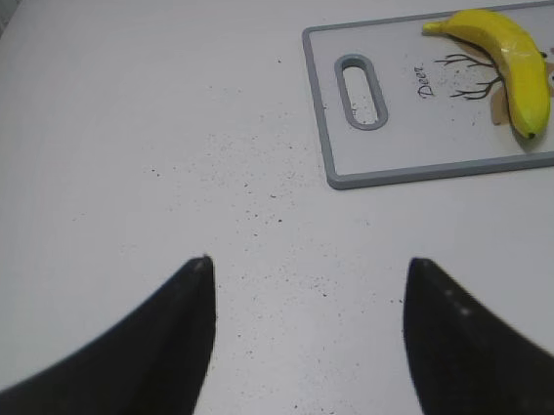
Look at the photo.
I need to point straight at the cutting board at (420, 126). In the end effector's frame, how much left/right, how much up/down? 106 mm to the right; 48 mm down
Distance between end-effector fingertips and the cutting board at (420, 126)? about 348 mm
